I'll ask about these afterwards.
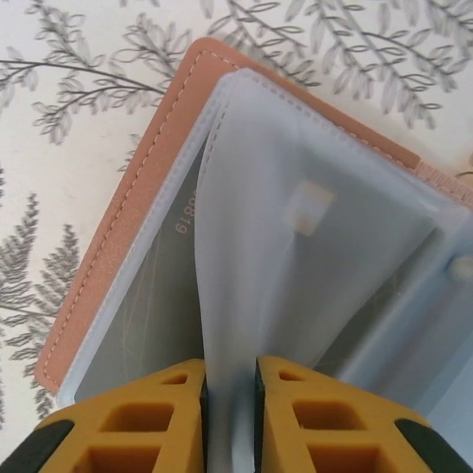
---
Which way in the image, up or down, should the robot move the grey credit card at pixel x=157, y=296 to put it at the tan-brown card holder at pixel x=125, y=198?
Up
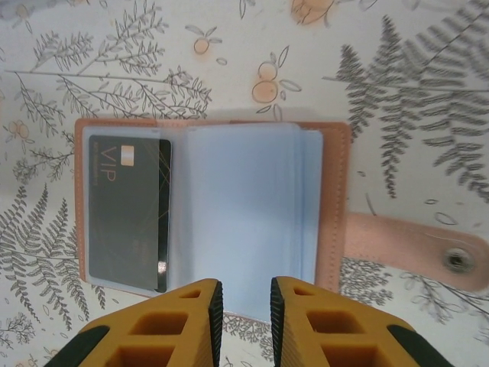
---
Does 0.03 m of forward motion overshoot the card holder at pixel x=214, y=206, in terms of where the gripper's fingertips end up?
Nope
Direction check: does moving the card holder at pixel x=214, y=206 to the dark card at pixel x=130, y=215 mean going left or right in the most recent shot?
Left
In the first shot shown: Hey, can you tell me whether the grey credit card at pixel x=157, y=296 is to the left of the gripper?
Yep
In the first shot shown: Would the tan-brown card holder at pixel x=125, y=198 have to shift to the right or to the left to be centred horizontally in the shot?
Right
